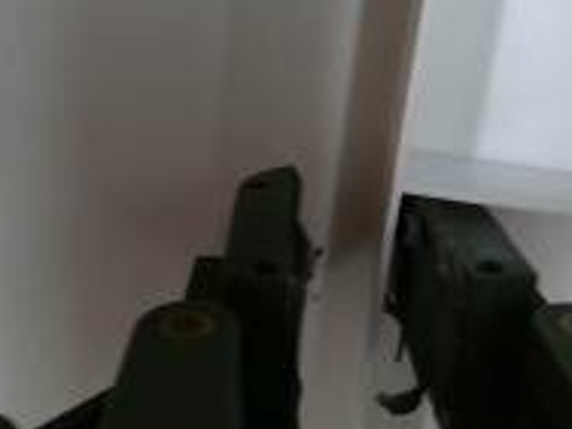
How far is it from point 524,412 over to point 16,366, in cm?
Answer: 12.5 cm
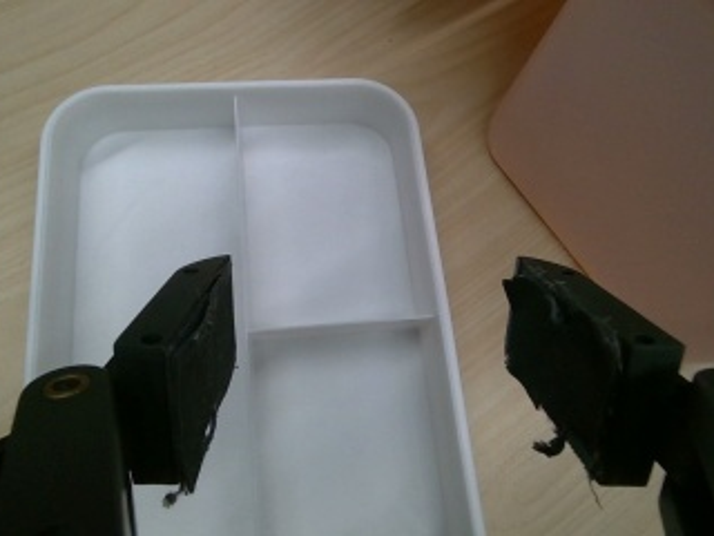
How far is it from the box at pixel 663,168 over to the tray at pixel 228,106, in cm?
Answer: 17.7 cm
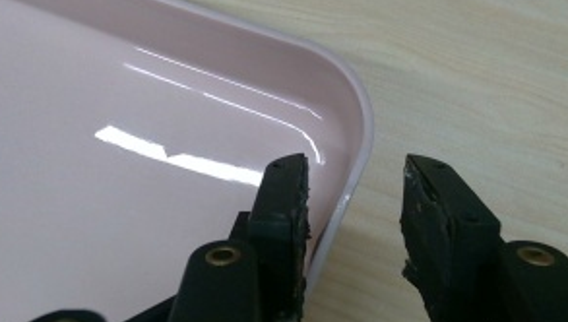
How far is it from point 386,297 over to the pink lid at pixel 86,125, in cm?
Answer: 16.3 cm
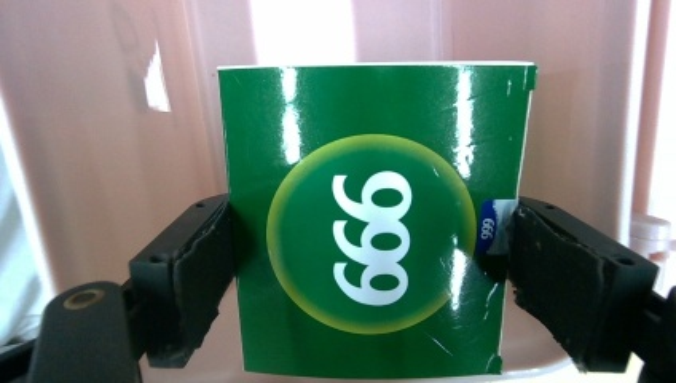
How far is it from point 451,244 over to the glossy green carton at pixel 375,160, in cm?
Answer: 2.9 cm
